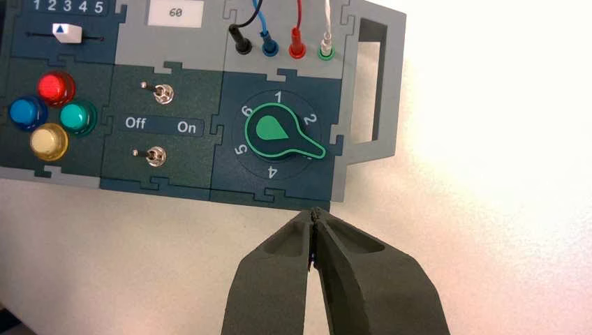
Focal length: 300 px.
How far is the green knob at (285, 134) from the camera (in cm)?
22.9
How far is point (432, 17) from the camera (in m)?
0.328
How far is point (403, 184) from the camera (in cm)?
32.4
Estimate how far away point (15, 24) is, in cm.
26.9
